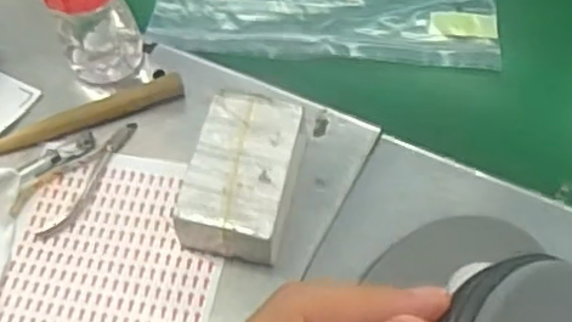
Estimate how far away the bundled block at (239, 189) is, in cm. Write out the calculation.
Opposite edges: (260, 95), (219, 256)
Real size across the view ≈ 10.6 cm
Size in pixels = sqrt((260 - 219)^2 + (256 - 95)^2) = 166 px
Focal length ≈ 740 px
Distance from the camera = focal length * real size / size in pixels = 740 * 10.6 / 166 = 47.3 cm
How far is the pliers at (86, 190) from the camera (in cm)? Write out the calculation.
Opposite edges: (135, 122), (44, 239)
Real size across the view ≈ 10.2 cm
Size in pixels = sqrt((135 - 44)^2 + (239 - 122)^2) = 148 px
Distance from the camera = focal length * real size / size in pixels = 740 * 10.2 / 148 = 51.0 cm
